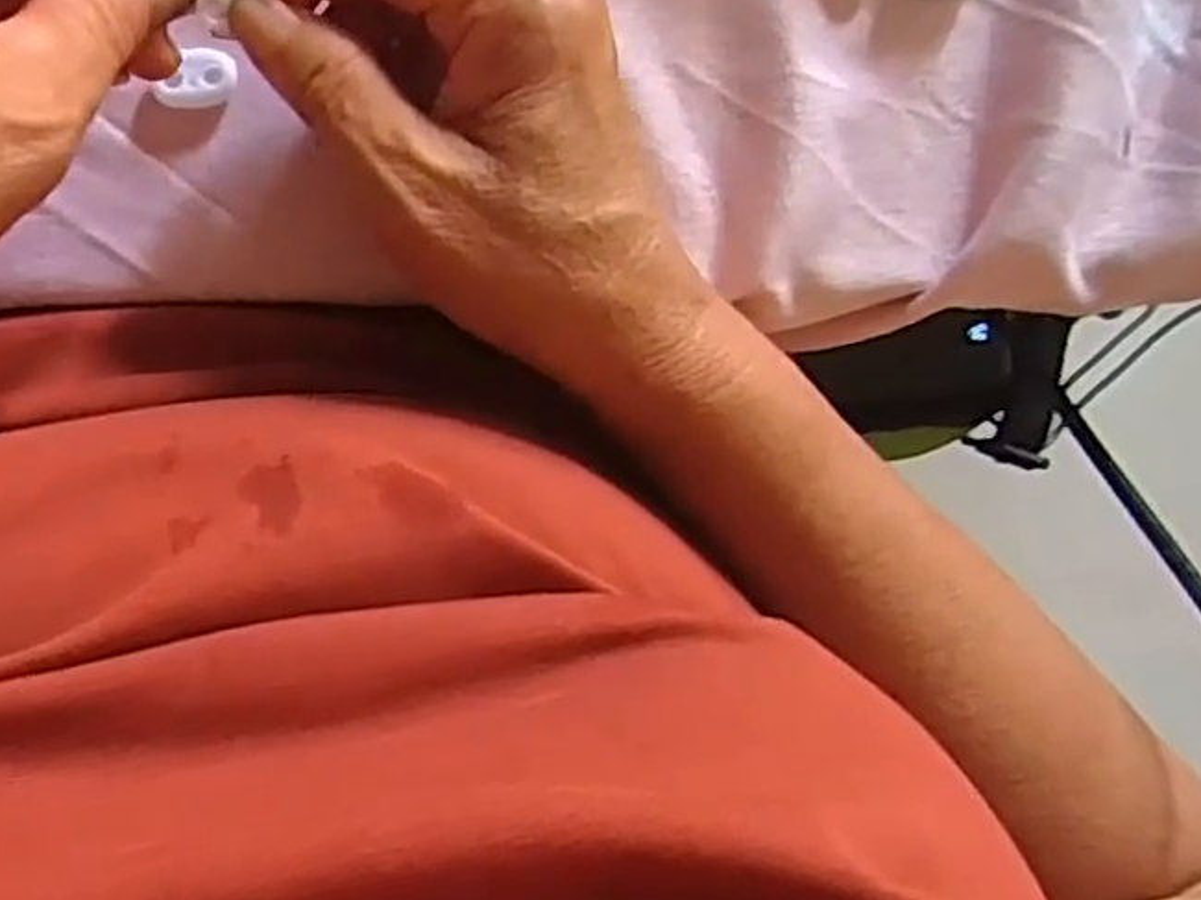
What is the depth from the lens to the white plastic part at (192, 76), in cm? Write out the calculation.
Edges: (152, 85), (237, 85)
True size across the view: about 2.2 cm
Apparent size = 237 - 152 = 85 px
Focal length: about 1140 px
Distance from the camera = focal length * true size / apparent size = 1140 * 2.2 / 85 = 29.5 cm
